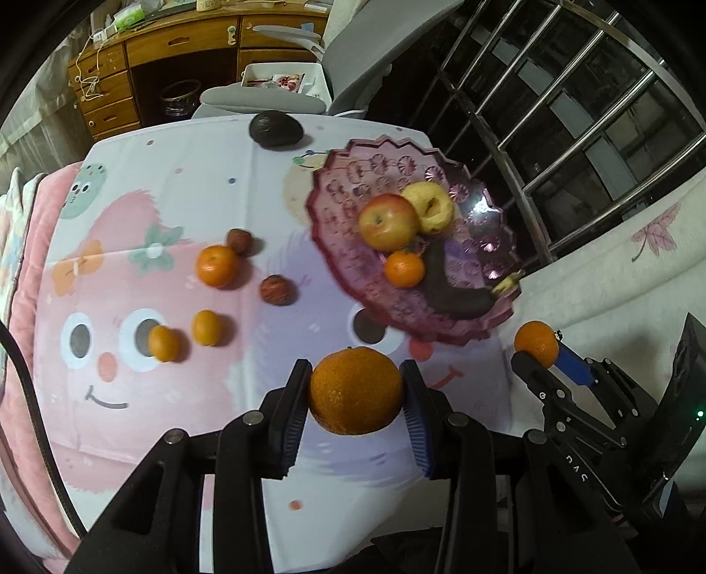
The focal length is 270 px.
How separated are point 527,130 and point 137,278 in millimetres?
651

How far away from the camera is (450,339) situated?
0.793 ft

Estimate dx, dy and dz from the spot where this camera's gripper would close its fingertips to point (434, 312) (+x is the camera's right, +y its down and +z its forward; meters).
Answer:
(0.087, -0.021, 0.145)

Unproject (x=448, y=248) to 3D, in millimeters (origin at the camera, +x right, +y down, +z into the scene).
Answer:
(135, -72, 361)

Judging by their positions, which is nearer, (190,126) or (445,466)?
(445,466)

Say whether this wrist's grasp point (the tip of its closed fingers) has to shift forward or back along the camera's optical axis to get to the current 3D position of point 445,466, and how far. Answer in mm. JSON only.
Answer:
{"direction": "back", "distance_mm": 70}

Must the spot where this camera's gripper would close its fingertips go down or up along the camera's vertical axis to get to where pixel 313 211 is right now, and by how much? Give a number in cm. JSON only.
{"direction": "up", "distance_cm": 11.7}

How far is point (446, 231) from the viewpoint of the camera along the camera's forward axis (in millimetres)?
362

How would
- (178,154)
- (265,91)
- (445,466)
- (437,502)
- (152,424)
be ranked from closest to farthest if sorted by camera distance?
(445,466)
(152,424)
(437,502)
(178,154)
(265,91)

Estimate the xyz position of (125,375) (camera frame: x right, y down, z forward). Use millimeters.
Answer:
(-244, 82, 208)

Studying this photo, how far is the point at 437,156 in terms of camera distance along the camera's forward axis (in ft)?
1.10

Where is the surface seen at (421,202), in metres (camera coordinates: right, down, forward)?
(0.083, -0.116, 0.302)

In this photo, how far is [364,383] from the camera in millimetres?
93

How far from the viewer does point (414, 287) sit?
0.30 meters

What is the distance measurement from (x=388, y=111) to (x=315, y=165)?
63.1 centimetres

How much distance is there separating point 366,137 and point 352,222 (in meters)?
0.21

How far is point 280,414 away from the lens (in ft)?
0.25

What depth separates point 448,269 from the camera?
0.35 m

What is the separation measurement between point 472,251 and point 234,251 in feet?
0.99

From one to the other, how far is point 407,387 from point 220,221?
0.29 metres

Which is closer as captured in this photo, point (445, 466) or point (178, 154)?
point (445, 466)

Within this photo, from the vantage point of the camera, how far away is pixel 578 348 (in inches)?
8.45

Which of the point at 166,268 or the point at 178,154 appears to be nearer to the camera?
the point at 166,268

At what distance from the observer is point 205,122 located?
1.098 ft

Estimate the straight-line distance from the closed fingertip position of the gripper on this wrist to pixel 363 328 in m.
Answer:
0.17

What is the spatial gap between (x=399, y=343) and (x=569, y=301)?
0.664ft

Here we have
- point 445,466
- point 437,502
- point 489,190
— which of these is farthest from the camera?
point 489,190
